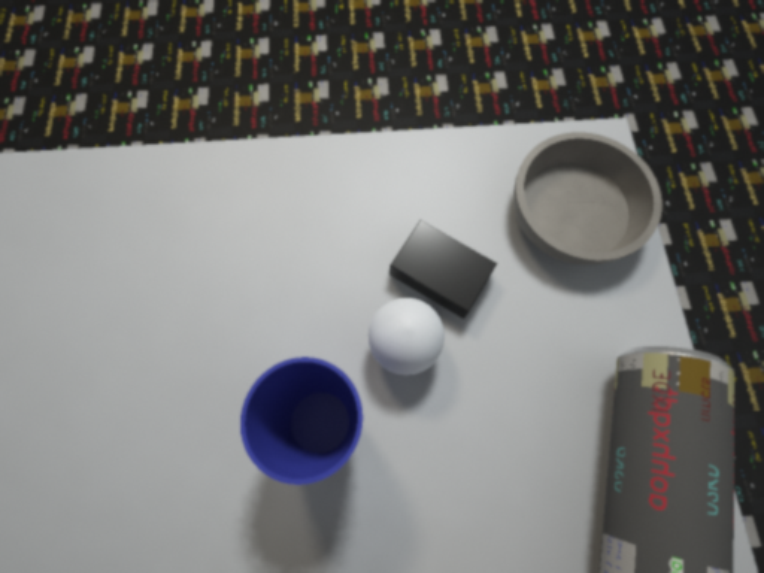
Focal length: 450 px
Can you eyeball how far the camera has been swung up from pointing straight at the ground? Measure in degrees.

18°.

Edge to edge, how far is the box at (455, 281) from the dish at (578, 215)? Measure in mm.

29 millimetres.

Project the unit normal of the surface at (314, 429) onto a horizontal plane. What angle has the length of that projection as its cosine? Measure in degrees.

90°.

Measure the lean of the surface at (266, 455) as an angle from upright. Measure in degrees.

4°.

